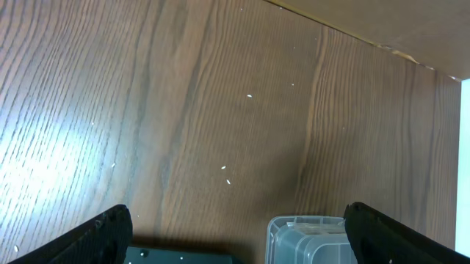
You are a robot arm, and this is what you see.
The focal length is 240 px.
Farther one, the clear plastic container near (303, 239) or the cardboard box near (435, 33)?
the cardboard box

